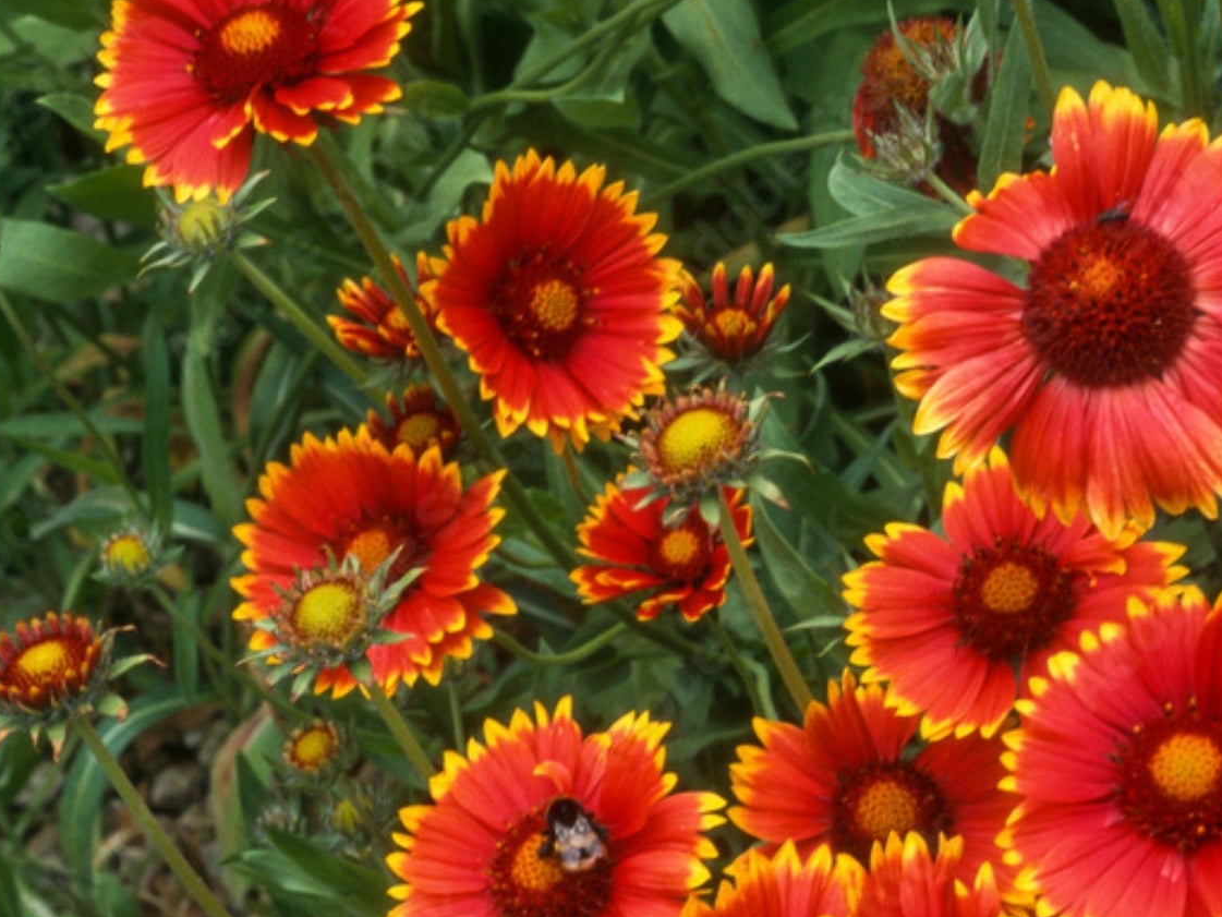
Between the orange flower center at (1109, 303) and the red flower with yellow petal tips at (1126, 320), how far is it?
Approx. 4 millimeters.
I want to know how far the flower stem at (434, 352) is from the point at (1194, 893).
Approx. 185 millimeters.
The red flower with yellow petal tips at (1126, 320) is how far from the camera?
Approx. 516 millimeters.
